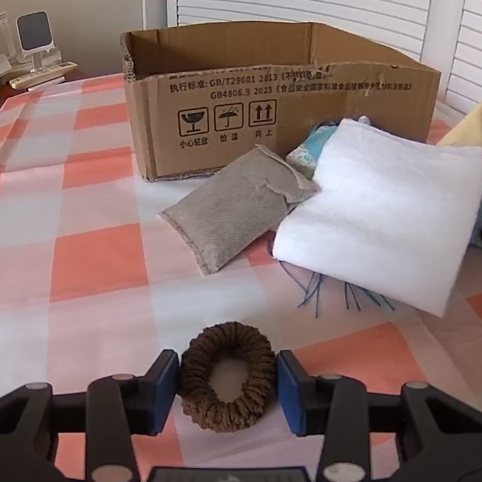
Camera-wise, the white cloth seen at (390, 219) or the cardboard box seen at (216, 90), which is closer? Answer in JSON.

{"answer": "white cloth"}

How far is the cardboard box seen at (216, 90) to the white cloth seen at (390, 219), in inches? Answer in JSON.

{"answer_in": 5.4}

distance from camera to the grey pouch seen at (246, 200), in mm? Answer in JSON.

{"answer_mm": 222}

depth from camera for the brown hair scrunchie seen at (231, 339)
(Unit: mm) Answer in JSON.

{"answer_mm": 155}

